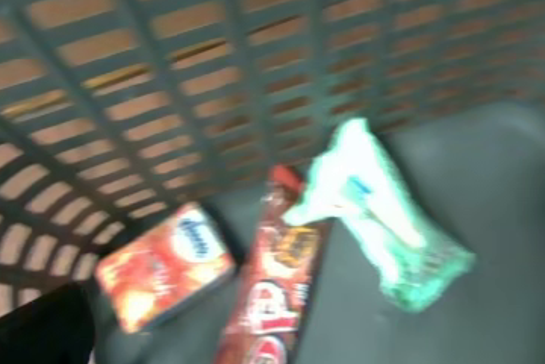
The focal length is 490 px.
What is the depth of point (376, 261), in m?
0.318
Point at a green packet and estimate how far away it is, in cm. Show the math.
Position in the image: (358, 193)
Endpoints: (315, 160), (438, 294)
Apparent span = √((438 − 315)² + (294 − 160)²) = 182 px
True span ≈ 11.8 cm
Distance = focal length × true span / apparent span = 490 × 11.8 / 182 = 31.8 cm
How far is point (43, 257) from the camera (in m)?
0.276
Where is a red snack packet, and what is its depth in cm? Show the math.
Position in the image: (259, 335)
Endpoints: (241, 289), (303, 309)
Apparent span = √((303 − 241)² + (309 − 289)²) = 65 px
True span ≈ 4.3 cm
Distance = focal length × true span / apparent span = 490 × 4.3 / 65 = 32.4 cm
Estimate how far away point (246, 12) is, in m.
0.207
